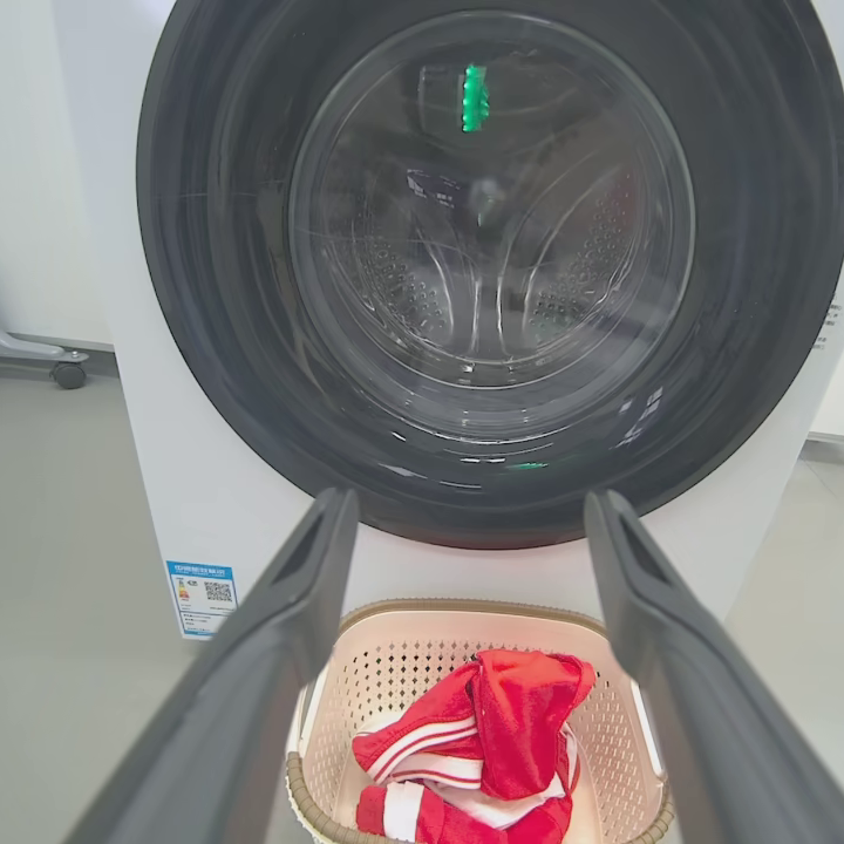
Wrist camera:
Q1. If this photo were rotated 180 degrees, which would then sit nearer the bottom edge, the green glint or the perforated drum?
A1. the green glint

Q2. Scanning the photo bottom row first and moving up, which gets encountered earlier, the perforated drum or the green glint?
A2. the perforated drum

